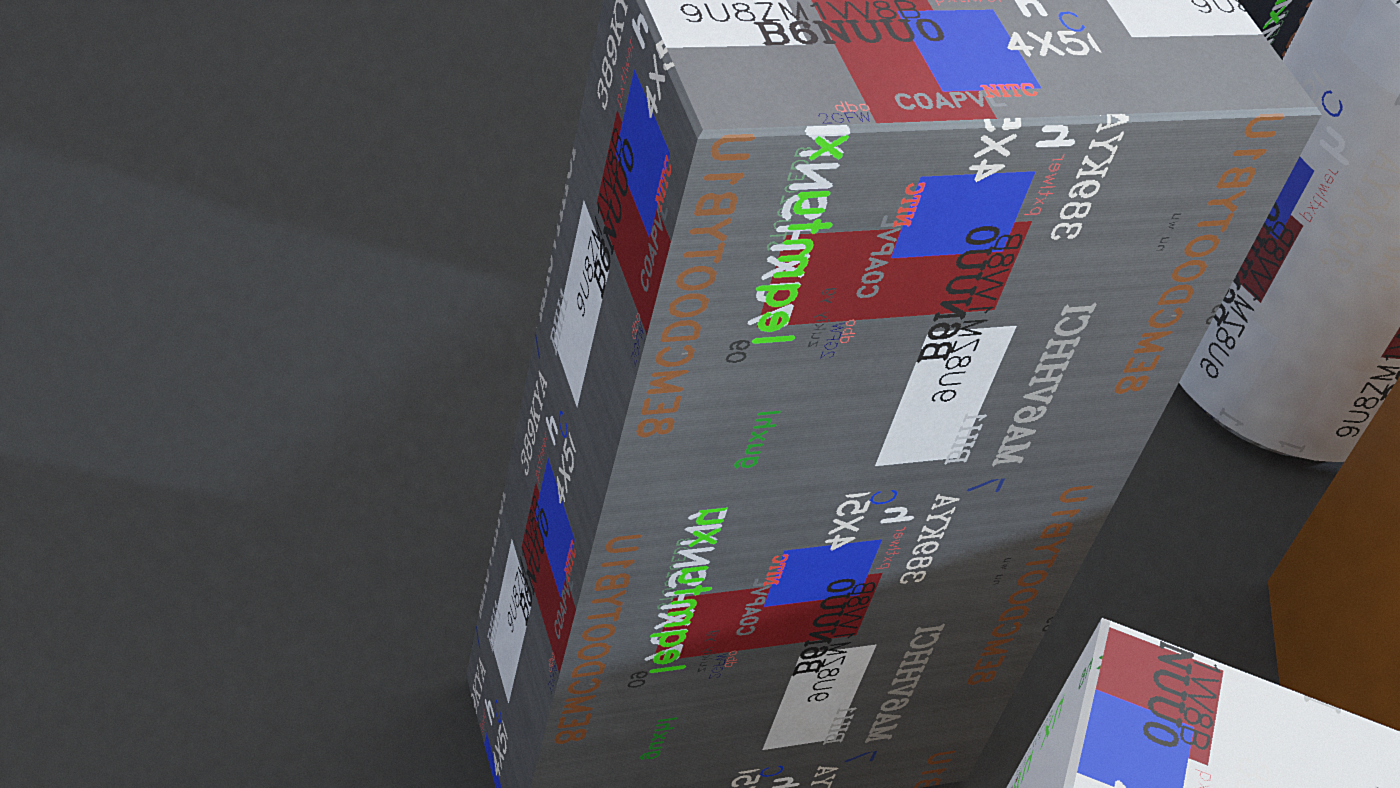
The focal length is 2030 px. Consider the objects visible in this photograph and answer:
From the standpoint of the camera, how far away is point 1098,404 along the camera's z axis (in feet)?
1.049

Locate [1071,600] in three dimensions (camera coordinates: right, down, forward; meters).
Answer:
(0.081, 0.045, 0.443)

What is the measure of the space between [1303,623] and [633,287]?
214mm

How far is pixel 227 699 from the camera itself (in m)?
0.383

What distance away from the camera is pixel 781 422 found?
0.299 meters

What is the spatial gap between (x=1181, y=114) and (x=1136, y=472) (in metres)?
0.210

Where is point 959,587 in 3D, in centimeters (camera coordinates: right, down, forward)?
(4.4, 3.3, 34.8)

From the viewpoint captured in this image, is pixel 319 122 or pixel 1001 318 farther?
pixel 319 122

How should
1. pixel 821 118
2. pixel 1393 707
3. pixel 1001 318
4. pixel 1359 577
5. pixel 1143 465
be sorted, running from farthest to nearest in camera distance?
pixel 1143 465
pixel 1359 577
pixel 1393 707
pixel 1001 318
pixel 821 118

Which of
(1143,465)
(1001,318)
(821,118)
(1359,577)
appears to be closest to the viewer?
(821,118)

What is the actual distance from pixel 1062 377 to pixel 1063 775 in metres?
0.120

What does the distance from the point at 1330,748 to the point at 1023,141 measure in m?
0.096

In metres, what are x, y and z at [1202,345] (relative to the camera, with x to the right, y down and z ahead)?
(0.119, -0.011, 0.480)

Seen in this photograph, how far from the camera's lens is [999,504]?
0.333 meters

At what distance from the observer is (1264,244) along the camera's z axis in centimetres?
45.4

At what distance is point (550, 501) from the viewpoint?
0.329m

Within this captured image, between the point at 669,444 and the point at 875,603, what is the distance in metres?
0.066

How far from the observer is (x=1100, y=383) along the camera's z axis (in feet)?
1.036

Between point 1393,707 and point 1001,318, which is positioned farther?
point 1393,707

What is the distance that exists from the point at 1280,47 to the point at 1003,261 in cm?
30.1

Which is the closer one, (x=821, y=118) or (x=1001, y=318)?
(x=821, y=118)

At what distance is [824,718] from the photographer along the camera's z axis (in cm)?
36.8

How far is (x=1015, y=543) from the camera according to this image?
34.3 cm
